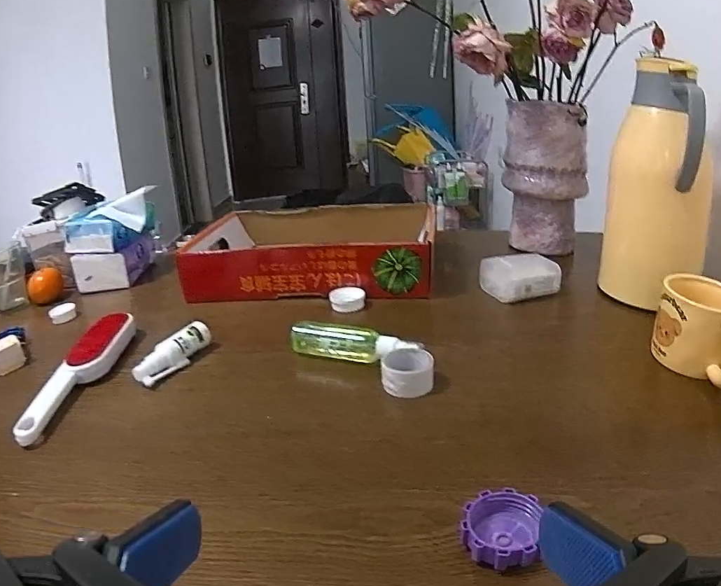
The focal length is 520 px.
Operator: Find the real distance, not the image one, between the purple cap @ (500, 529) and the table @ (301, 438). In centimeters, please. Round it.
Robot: About 18 centimeters.
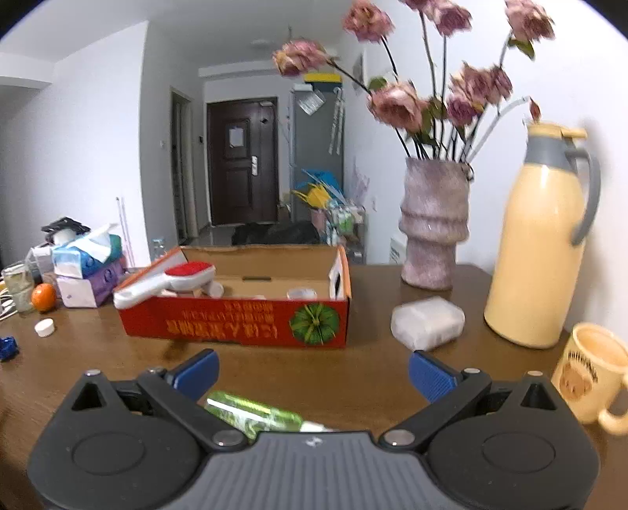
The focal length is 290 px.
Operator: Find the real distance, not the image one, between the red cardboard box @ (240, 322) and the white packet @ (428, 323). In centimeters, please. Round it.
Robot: About 24 centimeters.
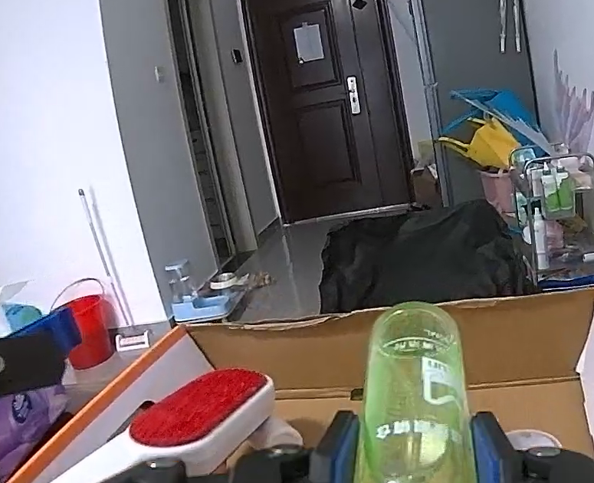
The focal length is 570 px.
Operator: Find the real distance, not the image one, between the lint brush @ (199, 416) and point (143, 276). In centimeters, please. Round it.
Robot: About 269 centimeters.
